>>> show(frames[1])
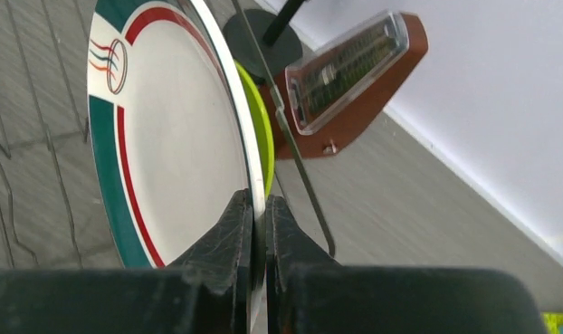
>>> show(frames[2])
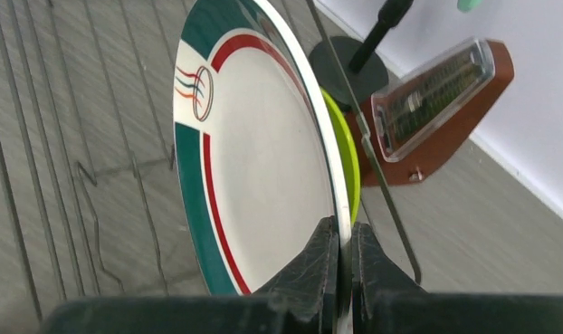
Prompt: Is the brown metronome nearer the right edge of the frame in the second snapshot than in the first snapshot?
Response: Yes.

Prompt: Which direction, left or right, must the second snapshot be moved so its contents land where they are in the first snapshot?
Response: Left.

